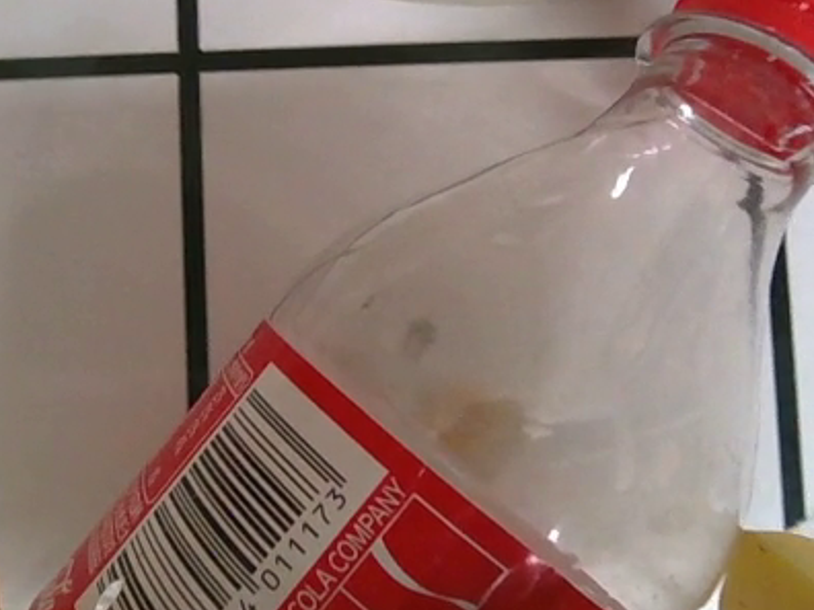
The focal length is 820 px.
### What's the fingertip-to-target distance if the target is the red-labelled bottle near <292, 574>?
The red-labelled bottle near <292, 574> sits 2.0 centimetres from the gripper's fingertips.

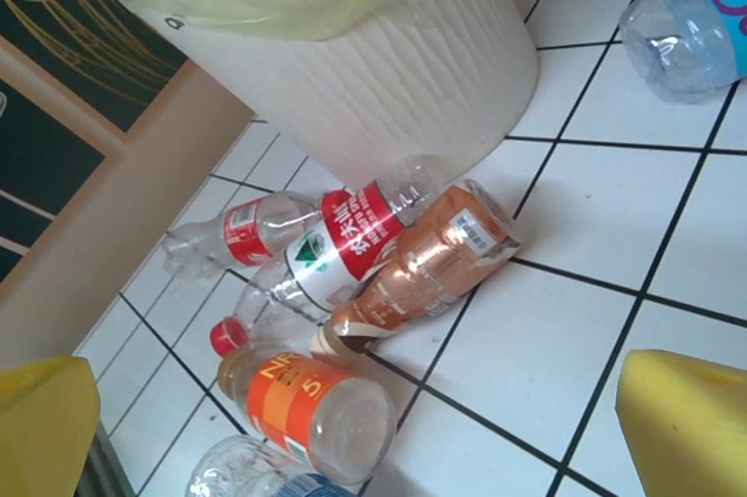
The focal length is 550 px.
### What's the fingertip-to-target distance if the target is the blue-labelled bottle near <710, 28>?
The blue-labelled bottle near <710, 28> sits 30.9 centimetres from the gripper's fingertips.

